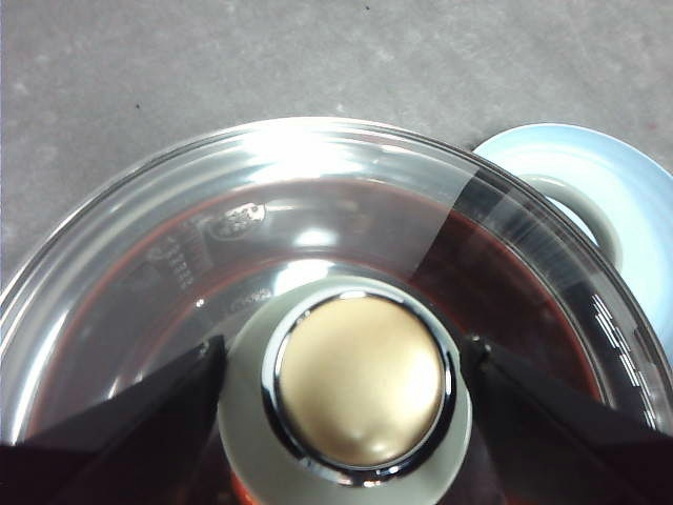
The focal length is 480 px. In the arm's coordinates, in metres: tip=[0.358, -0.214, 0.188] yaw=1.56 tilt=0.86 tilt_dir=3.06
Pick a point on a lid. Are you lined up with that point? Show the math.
Lid: at (250, 213)
Going straight down, the gripper lands at: (344, 349)
Offset right in the picture ≈ -0.037 m
Offset up in the picture ≈ 0.077 m
Picture right, in the arm's axes = (cos(yaw), sin(yaw)) = (cos(1.56), sin(1.56)) = (0.011, 1.000)
Picture up, in the arm's axes = (-sin(yaw), cos(yaw)) = (-1.000, 0.011)
Move = offset right × picture right + offset up × picture up = -0.037 × (0.011, 1.000) + 0.077 × (-1.000, 0.011) = (-0.077, -0.036) m
Goal = tip + move = (0.358, -0.214) + (-0.077, -0.036) = (0.281, -0.250) m
Distance to move = √((-0.077)² + (-0.036)²) = 0.085 m
Lined up (within 0.02 m)? 0.085 ≥ 0.02, so no
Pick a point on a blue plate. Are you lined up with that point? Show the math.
Blue plate: at (613, 189)
Going straight down, the gripper lands at: (344, 349)
Offset right in the picture ≈ 0.229 m
Offset up in the picture ≈ 0.185 m
Picture right, in the arm's axes = (cos(yaw), sin(yaw)) = (cos(1.56), sin(1.56)) = (0.011, 1.000)
Picture up, in the arm's axes = (-sin(yaw), cos(yaw)) = (-1.000, 0.011)
Move = offset right × picture right + offset up × picture up = 0.229 × (0.011, 1.000) + 0.185 × (-1.000, 0.011) = (-0.182, 0.231) m
Goal = tip + move = (0.358, -0.214) + (-0.182, 0.231) = (0.176, 0.017) m
Distance to move = √((-0.182)² + 0.231²) = 0.294 m
Lined up (within 0.02 m)? 0.294 ≥ 0.02, so no
